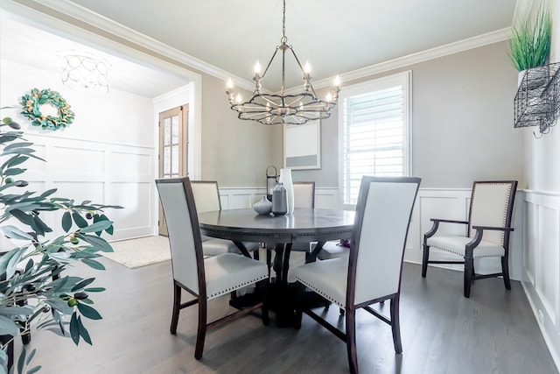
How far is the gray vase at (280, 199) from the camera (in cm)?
209.6
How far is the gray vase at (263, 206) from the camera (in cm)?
216.4
